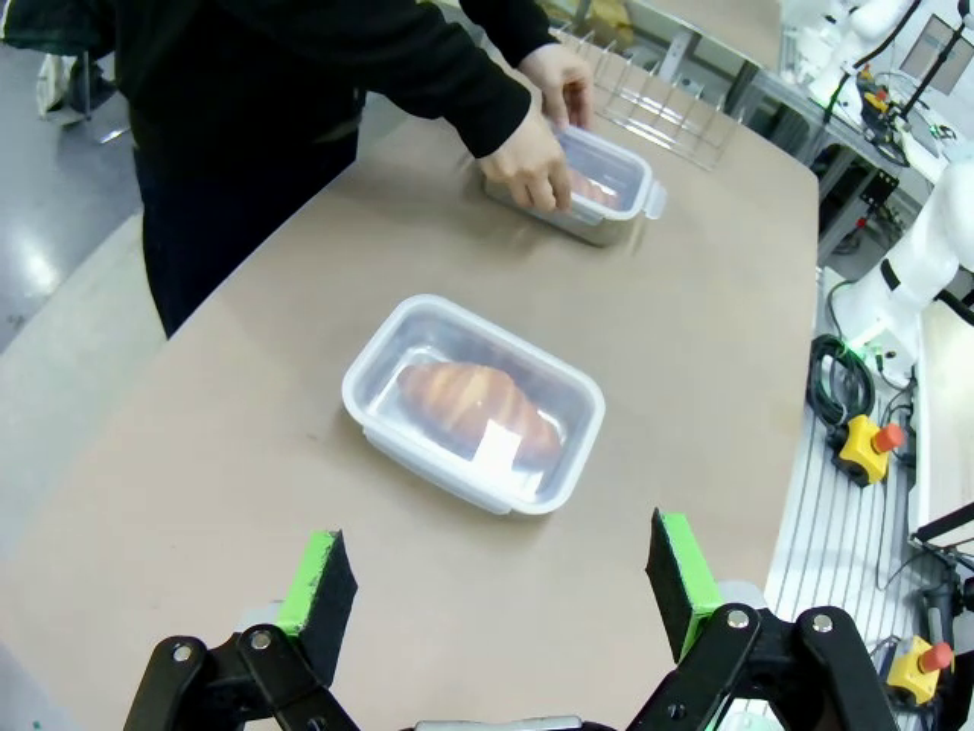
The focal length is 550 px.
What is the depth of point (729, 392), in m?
0.559
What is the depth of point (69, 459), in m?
1.139
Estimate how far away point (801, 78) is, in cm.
135.0
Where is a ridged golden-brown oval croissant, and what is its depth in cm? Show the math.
Pixel: (458, 396)
Opposite edges: (401, 393), (549, 424)
Apparent span = √((549 - 401)² + (424 - 393)²) = 151 px
Physical span ≈ 12.8 cm
Depth = focal length · physical span / apparent span = 550 · 12.8 / 151 = 46.6 cm
